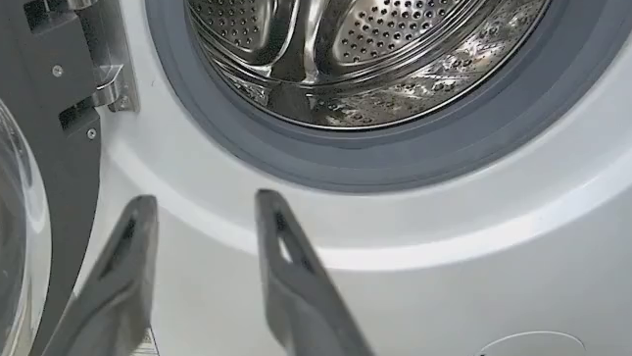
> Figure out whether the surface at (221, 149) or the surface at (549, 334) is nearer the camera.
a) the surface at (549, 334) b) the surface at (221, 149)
b
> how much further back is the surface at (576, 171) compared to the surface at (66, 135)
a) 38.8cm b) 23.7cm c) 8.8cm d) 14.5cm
d
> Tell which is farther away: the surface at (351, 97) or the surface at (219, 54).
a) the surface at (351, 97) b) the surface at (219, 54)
a
